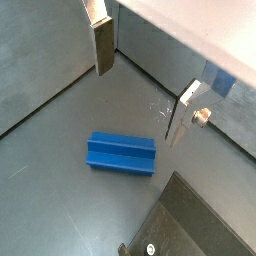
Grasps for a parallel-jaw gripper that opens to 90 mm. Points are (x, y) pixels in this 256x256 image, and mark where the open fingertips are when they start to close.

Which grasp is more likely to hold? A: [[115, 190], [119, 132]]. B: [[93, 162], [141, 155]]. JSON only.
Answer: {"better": "A", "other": "too_narrow"}

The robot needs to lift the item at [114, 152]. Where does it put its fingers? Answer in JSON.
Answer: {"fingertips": [[114, 192], [126, 132]]}

